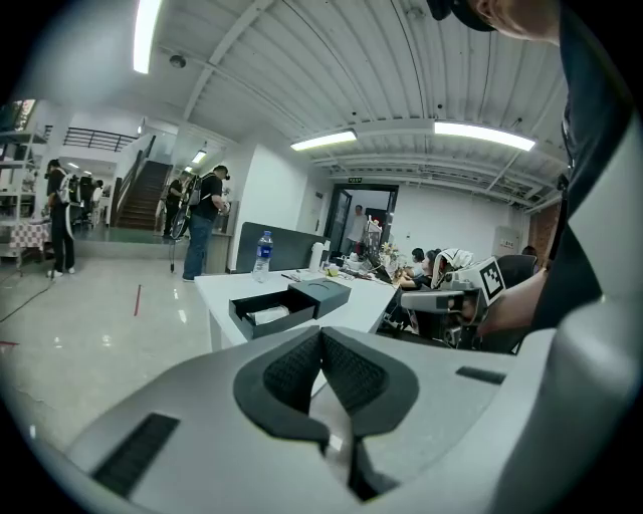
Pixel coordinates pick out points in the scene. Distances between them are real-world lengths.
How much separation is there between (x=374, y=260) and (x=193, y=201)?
7.482ft

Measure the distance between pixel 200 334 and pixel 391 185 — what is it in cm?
468.5

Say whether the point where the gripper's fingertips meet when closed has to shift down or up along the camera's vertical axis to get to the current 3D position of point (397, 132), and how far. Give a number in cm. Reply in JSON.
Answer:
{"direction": "up", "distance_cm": 182.5}

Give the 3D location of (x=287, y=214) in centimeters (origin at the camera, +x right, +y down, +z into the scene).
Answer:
(-78.0, -92.6, 331.8)

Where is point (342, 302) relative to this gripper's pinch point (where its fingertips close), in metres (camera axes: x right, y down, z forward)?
(0.074, 0.145, 0.501)

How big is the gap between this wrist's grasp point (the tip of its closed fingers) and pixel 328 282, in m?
0.56

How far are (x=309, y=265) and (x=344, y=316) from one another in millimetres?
569

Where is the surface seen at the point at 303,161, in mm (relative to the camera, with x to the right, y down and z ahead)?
(-434, -2227, 3231)

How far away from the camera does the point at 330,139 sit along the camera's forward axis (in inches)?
75.56

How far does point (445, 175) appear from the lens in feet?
8.44

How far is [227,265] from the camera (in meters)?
2.56

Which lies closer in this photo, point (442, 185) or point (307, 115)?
point (307, 115)

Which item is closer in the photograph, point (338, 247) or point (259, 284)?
point (259, 284)

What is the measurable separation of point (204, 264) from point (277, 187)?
2.02m

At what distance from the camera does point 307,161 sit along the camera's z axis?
10.932 feet

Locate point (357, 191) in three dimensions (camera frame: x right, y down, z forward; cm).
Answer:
(107.4, -197.6, 440.5)

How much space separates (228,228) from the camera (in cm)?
239.2

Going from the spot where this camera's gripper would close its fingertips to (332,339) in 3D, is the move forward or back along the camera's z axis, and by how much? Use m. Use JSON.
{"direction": "back", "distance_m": 0.020}

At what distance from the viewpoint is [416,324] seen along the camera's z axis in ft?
0.82

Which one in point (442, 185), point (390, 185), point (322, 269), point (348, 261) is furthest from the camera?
point (390, 185)

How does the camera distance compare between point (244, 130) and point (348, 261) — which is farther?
point (244, 130)

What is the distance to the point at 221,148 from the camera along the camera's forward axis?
2809mm

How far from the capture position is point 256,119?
2.07 m

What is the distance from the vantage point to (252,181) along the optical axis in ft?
7.93

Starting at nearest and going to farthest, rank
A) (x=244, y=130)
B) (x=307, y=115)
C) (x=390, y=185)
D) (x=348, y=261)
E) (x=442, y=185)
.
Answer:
(x=348, y=261) < (x=307, y=115) < (x=244, y=130) < (x=442, y=185) < (x=390, y=185)

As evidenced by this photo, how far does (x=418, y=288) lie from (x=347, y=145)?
2.94 meters

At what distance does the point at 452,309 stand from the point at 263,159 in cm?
320.9
